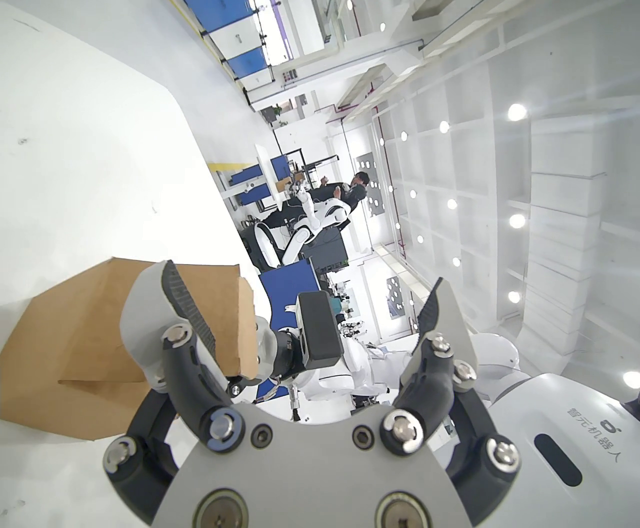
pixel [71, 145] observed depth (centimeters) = 22
